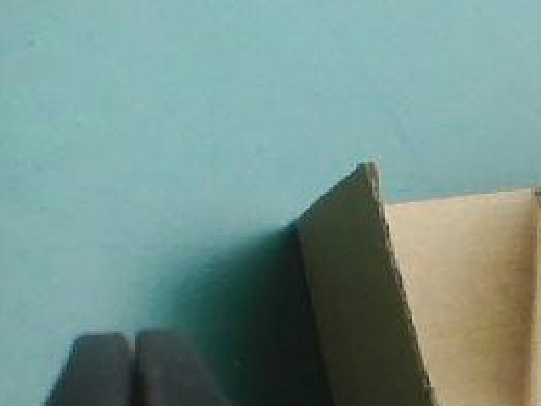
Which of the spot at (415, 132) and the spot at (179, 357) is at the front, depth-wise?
The spot at (179, 357)
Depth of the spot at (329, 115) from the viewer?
Approx. 38.2 centimetres
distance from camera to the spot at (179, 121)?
Approx. 35.7 centimetres
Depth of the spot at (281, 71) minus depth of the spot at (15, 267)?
Approx. 5.9 centimetres
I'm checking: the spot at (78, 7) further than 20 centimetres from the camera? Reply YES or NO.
YES
